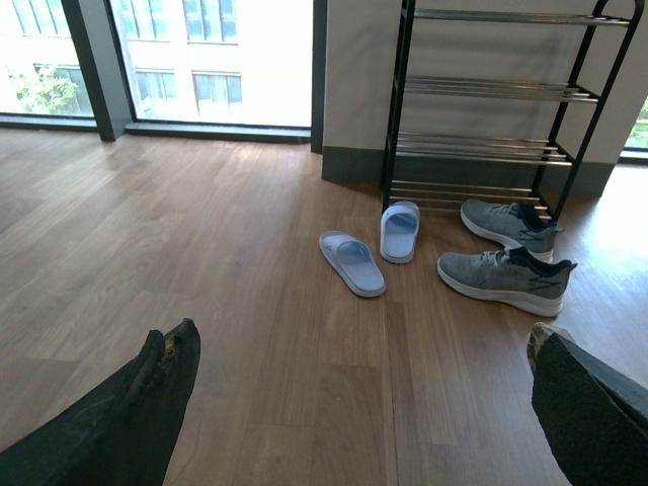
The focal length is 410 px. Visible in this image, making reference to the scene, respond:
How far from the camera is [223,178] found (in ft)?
4.514

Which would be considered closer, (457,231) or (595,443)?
(595,443)

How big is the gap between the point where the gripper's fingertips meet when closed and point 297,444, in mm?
564

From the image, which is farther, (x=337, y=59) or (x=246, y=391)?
(x=337, y=59)

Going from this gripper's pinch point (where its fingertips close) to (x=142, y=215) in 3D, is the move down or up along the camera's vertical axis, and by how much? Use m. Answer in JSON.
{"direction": "up", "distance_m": 0.117}

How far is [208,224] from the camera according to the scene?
1114 mm

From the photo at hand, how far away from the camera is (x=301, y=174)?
4.618 feet

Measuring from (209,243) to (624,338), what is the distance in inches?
36.56

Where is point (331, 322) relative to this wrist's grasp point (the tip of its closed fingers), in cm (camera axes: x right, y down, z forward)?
(0.6, 12.4, 69.2)

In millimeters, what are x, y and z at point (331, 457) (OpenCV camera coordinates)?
(11, 301, 580)

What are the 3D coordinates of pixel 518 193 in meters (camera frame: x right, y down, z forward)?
(0.648, -0.181, 1.339)

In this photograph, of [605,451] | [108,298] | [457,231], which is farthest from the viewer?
[457,231]

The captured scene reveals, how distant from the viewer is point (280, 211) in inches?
46.52

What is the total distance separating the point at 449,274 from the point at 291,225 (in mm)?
440

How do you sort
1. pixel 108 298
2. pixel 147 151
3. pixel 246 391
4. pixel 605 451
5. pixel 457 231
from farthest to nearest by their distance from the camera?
1. pixel 147 151
2. pixel 457 231
3. pixel 108 298
4. pixel 246 391
5. pixel 605 451

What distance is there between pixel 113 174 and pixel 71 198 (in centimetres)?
19.8

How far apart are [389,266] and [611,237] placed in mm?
656

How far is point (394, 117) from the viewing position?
1064mm

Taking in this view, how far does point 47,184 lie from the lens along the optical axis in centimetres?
131.9

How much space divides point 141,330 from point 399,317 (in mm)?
503

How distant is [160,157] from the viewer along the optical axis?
1545 mm

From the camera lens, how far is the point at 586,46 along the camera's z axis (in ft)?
3.557

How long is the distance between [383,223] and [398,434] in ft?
1.911

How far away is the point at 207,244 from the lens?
1027mm

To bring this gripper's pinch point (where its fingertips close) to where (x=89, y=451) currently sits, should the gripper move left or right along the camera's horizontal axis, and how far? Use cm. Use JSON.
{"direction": "left", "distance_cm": 4.4}

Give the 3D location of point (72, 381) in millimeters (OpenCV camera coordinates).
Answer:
(-424, 224, 675)

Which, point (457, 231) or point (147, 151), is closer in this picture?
point (457, 231)
